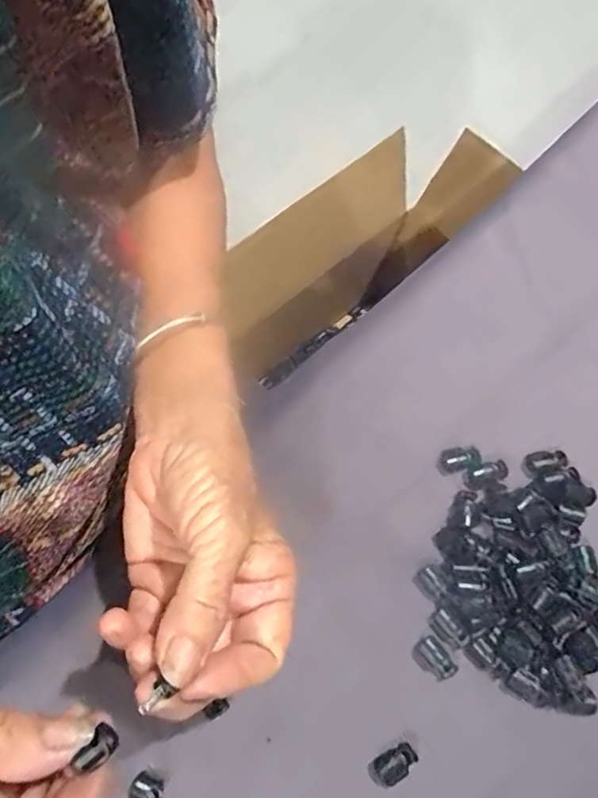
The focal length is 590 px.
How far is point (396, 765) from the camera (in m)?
0.280
